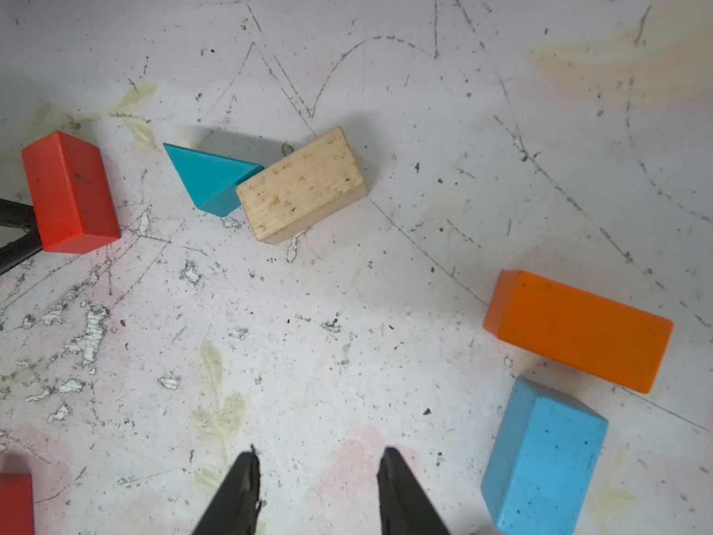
Operator: Using depth, how far is the spot at pixel (385,206) from the spot at pixel (63,460)?
Robot: 25.3 centimetres.
Operator: At what distance from the camera does the spot at pixel (374,149) appear?
Robot: 20.3 centimetres.
Operator: From this vantage point, how far off is the spot at pixel (666,10)?
Robot: 19.2 centimetres.
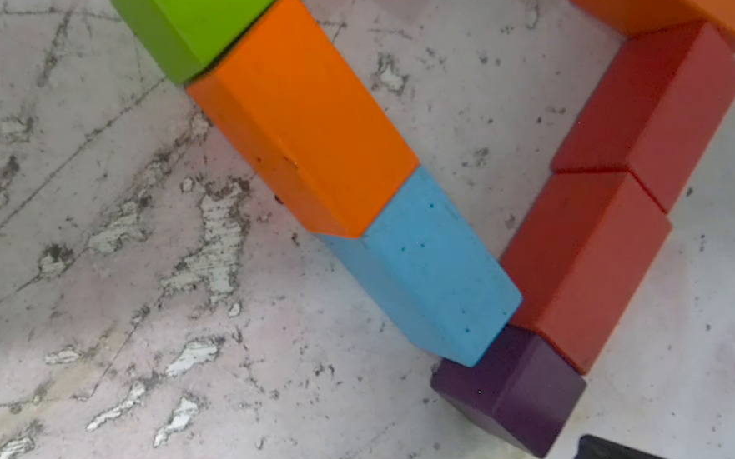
Operator: Using depth, how far is the spot at pixel (571,210) from the spot at pixel (325,278)?
Robot: 8.9 centimetres.
Operator: At what distance from the camera does the spot at pixel (168,241) appear?
Robot: 16.2 centimetres.
Operator: From this vantage point, how far off is the spot at pixel (616,361)?
Robot: 27.4 centimetres.
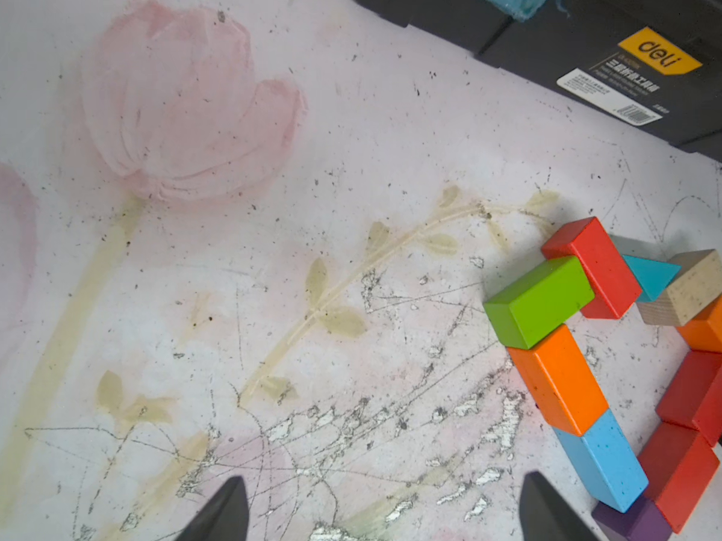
Operator: Using depth, how far is the spot at pixel (575,215) from the spot at pixel (319,118)?
Robot: 19.4 centimetres.
Operator: At what distance from the camera does the spot at pixel (319,118) appear?
Robot: 24.6 centimetres.
Operator: From this vantage point, how far off is the spot at pixel (287,37)?
Robot: 24.4 centimetres.
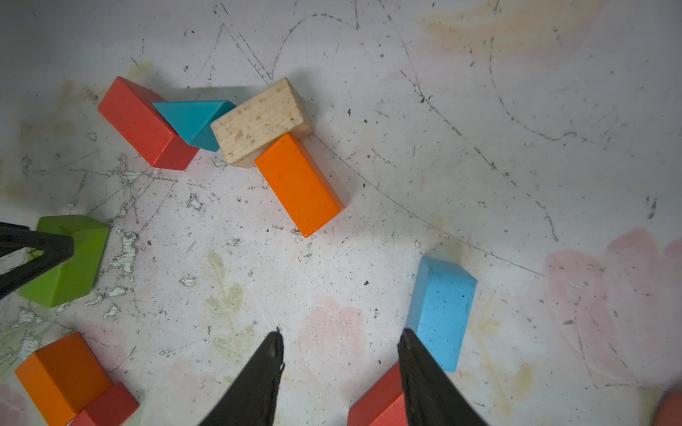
Operator: Using depth, how far is the spot at pixel (561,334) from the spot at pixel (190,355)?
Robot: 28.8 centimetres.
Operator: At what distance from the camera does the spot at pixel (110,58) appear?
Robot: 20.1 centimetres.
Operator: From this vantage point, how far off is the spot at pixel (561,334)?
Robot: 16.6 centimetres.
